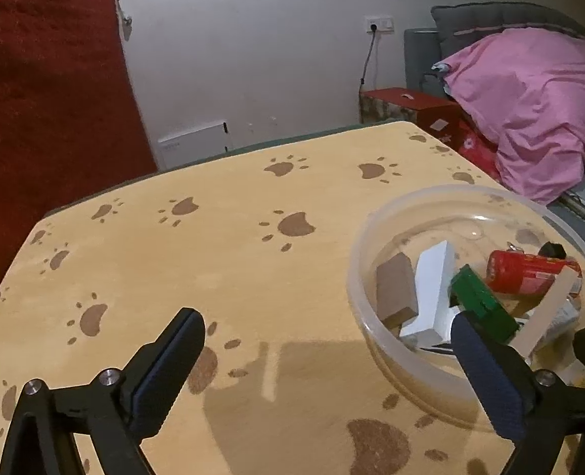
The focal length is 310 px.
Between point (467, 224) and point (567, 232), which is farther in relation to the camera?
point (467, 224)

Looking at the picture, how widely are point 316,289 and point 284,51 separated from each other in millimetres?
1552

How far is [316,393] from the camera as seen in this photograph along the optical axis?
7.53 inches

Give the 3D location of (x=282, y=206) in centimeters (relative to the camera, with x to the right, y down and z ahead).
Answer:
(-1.1, -3.6, 36.8)

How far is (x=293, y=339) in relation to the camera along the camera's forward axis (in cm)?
22.9

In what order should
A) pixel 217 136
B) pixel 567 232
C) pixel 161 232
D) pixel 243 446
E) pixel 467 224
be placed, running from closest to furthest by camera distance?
pixel 243 446, pixel 567 232, pixel 467 224, pixel 161 232, pixel 217 136

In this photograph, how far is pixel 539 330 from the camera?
13.6 centimetres

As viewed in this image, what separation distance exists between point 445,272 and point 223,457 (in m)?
0.206

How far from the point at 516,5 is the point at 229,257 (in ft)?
7.450

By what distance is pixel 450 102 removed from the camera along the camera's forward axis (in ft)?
4.048

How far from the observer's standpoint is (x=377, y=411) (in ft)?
0.568

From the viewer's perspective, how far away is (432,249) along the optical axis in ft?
0.789

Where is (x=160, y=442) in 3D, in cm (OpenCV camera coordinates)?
(-9.8, 14.5, 17.3)

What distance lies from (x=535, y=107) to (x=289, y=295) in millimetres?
1170

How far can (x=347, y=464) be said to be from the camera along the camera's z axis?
14.9 centimetres

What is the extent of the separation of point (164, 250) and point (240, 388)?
197 millimetres

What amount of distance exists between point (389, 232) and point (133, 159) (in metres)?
1.294

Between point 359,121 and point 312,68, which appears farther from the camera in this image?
point 359,121

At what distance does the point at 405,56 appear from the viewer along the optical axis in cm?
152.3

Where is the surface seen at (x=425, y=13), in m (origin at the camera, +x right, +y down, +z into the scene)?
(0.753, -1.329, 1.376)

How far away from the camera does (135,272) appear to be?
318 mm

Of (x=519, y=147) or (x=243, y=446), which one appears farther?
(x=519, y=147)

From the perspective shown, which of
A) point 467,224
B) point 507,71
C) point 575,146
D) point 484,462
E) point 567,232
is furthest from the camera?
point 507,71
